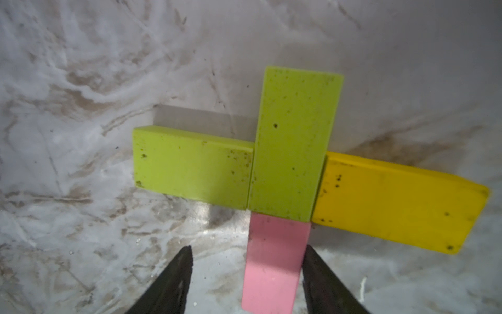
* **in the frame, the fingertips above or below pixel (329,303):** above
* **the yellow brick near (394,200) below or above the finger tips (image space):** above
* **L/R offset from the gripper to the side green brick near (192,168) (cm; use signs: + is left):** 2.6
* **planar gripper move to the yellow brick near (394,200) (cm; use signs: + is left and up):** (-5.9, 4.0)
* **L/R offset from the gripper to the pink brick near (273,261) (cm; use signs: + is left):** -1.3
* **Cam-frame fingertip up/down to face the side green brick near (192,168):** up
